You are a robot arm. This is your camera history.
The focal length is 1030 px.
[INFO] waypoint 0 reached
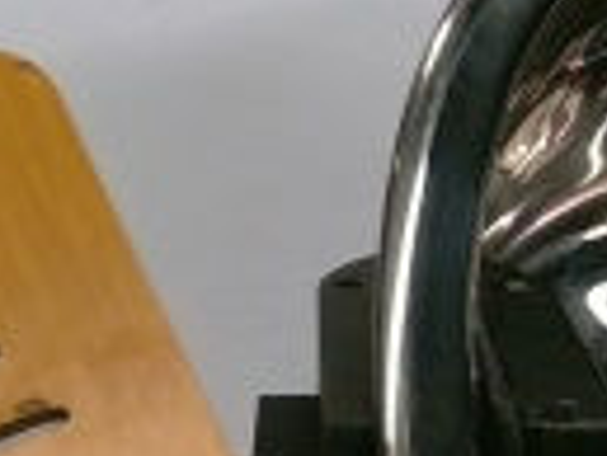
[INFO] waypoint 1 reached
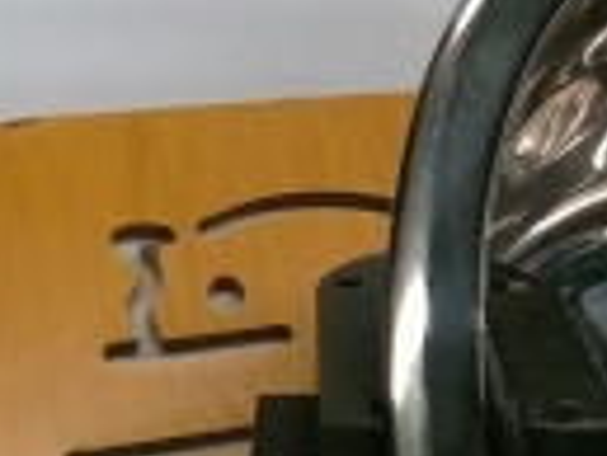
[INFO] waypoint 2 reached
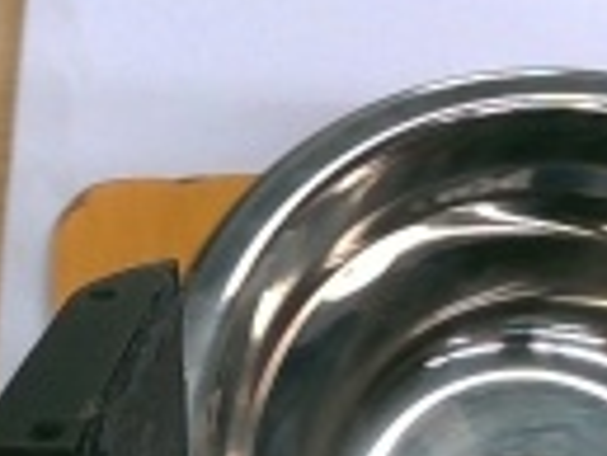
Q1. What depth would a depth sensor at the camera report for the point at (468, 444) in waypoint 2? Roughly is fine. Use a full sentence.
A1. The camera sees the point at (468, 444) in waypoint 2 at a depth of 7 inches.

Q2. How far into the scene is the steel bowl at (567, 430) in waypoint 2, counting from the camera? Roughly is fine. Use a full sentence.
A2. The steel bowl at (567, 430) in waypoint 2 lies at roughly 7 inches from the camera.

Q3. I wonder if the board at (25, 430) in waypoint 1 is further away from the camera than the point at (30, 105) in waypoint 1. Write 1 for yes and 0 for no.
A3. 0

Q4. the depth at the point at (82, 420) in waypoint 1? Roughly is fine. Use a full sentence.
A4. From the lens, the point at (82, 420) in waypoint 1 is about 6 inches away.

